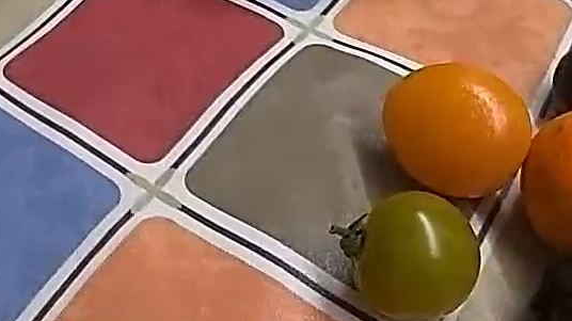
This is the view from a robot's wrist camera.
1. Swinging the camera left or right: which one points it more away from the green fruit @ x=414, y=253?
left
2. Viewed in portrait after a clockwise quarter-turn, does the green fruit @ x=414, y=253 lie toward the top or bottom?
bottom
